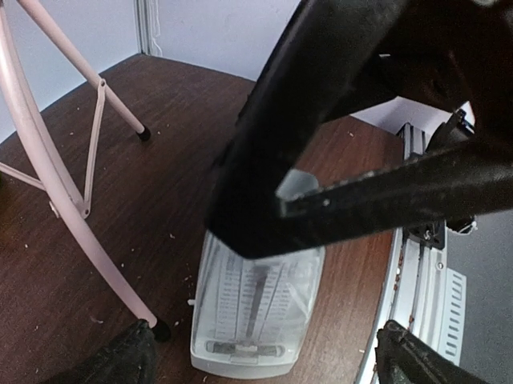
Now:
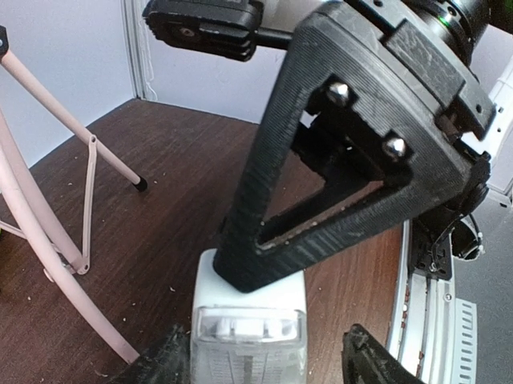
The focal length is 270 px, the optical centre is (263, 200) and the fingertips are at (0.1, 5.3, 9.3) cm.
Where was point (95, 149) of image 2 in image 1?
[104, 93]
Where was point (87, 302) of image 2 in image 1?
[91, 238]
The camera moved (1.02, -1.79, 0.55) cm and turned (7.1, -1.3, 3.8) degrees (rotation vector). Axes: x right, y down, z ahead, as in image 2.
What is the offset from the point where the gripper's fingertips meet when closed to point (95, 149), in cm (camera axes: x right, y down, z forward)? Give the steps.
In image 1: (104, 93)
Lens distortion: too large to triangulate
Estimated depth ≈ 25.4 cm
Right of the camera ≈ -18.4 cm
Down from the camera ≈ -5.6 cm
Offset = (right, down, depth) - fingertips = (-18.4, -5.6, 25.4) - (0.1, 5.3, 9.3) = (-18.5, -10.9, 16.1) cm
Between the fingers? no
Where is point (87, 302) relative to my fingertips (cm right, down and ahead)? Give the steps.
In image 1: (91, 238)
Lens distortion: too large to triangulate
Estimated depth ≈ 15.2 cm
Right of the camera ≈ -12.3 cm
Down from the camera ≈ 7.2 cm
Offset = (right, down, depth) - fingertips = (-12.3, 7.2, 15.2) - (0.1, 5.3, 9.3) = (-12.4, 1.9, 5.9) cm
Between the fingers? no
